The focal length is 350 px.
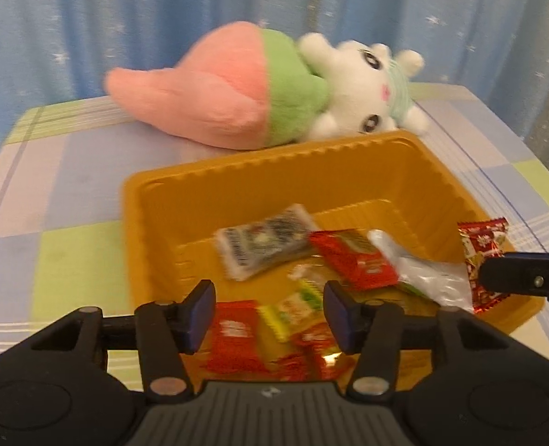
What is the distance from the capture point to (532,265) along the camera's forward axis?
5.27 inches

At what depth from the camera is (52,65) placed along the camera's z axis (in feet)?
1.40

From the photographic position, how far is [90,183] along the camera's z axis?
0.33 meters

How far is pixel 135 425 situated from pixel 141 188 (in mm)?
220

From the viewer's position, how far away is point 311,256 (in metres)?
0.28

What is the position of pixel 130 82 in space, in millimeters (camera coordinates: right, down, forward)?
(-166, -160, 351)

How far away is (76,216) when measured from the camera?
303 millimetres

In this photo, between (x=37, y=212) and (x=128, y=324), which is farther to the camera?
(x=37, y=212)

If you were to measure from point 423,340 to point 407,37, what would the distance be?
621 mm

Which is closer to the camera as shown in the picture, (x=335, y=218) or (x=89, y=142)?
(x=335, y=218)

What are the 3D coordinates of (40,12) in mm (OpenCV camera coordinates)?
(-350, -309, 354)

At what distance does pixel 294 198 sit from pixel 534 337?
273 mm

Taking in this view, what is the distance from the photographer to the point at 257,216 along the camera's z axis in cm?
30.5

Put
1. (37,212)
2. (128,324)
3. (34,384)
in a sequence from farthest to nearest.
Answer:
1. (37,212)
2. (128,324)
3. (34,384)

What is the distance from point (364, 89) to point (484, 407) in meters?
0.35

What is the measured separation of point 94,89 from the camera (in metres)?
0.48

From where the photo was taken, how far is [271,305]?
25.2 cm
